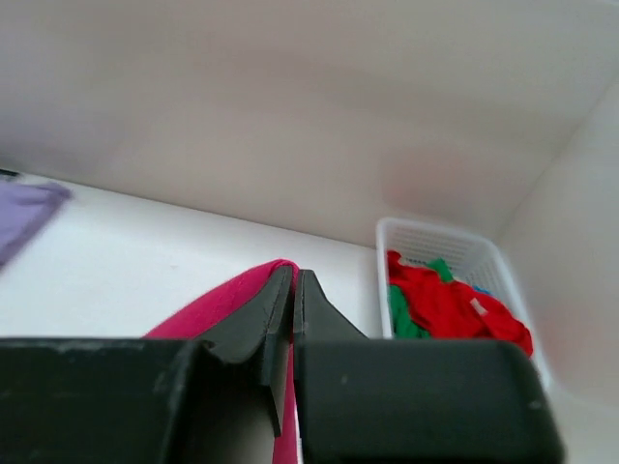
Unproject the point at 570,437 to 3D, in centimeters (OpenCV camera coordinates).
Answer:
(39.3, 30.2, 56.6)

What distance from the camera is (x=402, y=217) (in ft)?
2.622

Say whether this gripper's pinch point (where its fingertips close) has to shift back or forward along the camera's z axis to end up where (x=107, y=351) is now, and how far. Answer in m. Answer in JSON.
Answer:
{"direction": "back", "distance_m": 0.115}

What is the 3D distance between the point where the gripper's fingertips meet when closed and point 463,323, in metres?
0.534

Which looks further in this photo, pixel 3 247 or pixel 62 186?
pixel 62 186

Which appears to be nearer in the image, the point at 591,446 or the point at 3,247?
the point at 591,446

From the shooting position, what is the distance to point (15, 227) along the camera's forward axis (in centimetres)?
70.3

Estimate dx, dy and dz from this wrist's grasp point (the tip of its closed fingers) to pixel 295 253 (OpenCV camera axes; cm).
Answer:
(-2.4, 1.7, 65.3)

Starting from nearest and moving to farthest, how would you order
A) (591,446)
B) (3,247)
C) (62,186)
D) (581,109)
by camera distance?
(591,446) < (581,109) < (3,247) < (62,186)

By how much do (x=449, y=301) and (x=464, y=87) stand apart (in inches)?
13.88

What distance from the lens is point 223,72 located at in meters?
0.612

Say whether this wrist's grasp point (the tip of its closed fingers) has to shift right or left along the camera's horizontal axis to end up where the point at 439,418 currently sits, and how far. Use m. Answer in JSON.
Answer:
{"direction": "right", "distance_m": 0.017}

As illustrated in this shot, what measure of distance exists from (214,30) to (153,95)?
16.1cm

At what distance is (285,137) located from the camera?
687mm

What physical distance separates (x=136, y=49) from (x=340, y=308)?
1.848 ft

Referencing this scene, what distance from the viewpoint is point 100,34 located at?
0.581 m

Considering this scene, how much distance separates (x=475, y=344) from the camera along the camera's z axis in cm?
3.5

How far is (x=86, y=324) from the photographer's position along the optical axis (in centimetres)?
61.1

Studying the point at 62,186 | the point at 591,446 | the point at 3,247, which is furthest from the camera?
the point at 62,186

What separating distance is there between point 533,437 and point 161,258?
0.768 metres

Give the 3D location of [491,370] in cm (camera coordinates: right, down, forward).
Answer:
(1.6, 1.2, 3.3)

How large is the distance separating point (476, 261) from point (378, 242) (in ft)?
0.813

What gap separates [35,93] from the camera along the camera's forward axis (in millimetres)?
654

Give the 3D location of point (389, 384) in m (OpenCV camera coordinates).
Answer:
(0.007, 0.013, 0.032)

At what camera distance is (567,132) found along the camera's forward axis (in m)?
0.644

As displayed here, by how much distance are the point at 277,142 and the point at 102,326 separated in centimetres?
43.2

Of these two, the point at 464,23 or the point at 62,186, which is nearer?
the point at 464,23
